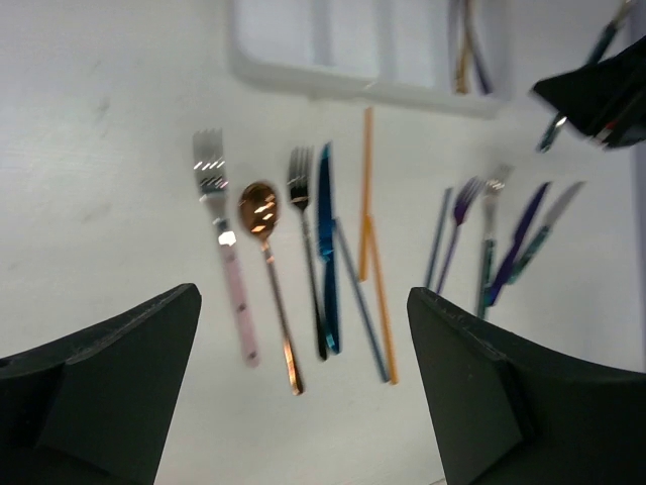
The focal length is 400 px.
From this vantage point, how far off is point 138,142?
326 mm.

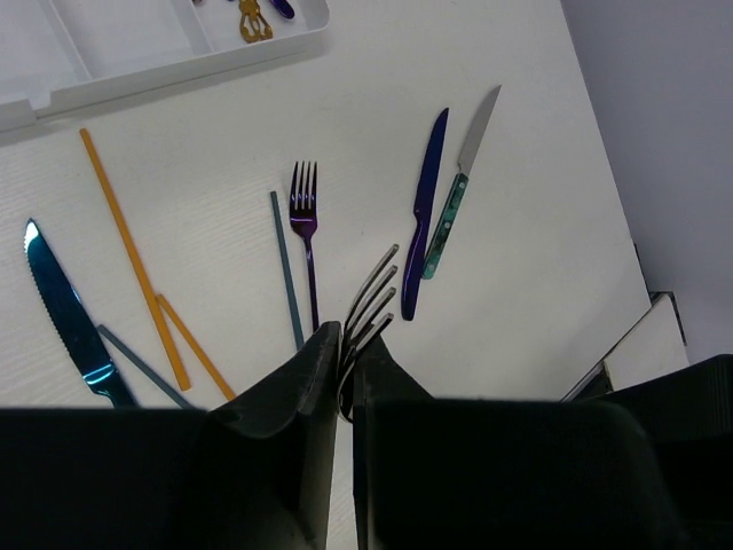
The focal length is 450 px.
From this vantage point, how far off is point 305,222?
366 mm.

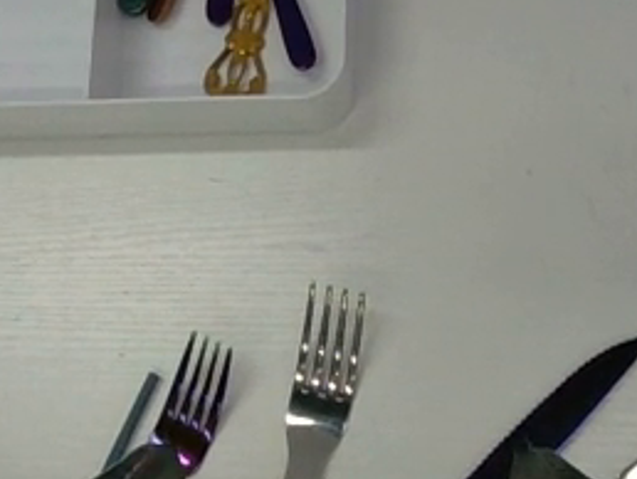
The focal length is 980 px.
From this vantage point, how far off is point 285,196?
401 mm.

